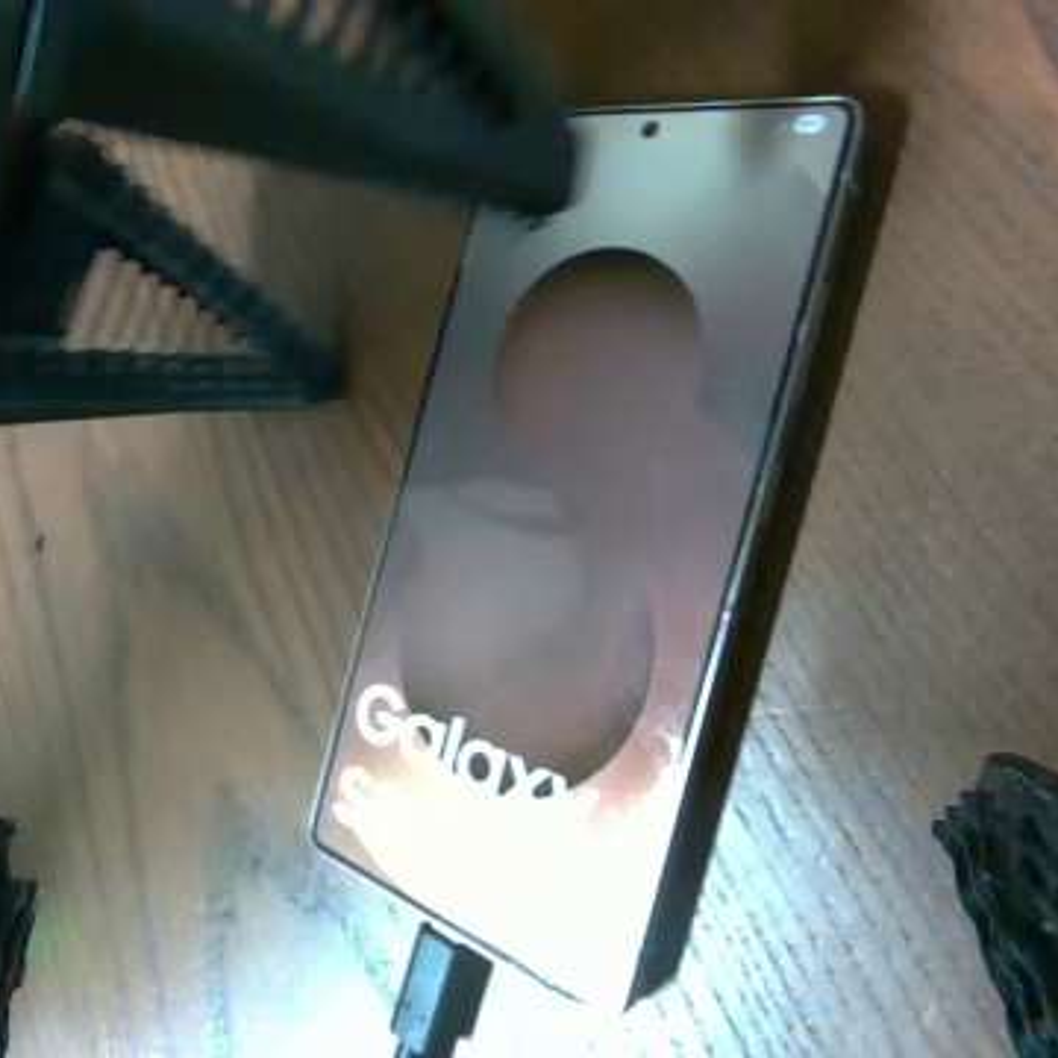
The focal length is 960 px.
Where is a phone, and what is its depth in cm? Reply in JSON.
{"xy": [639, 304], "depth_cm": 17.4}
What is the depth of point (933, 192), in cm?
15.8
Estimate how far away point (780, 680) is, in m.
0.161
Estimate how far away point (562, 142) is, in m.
0.134
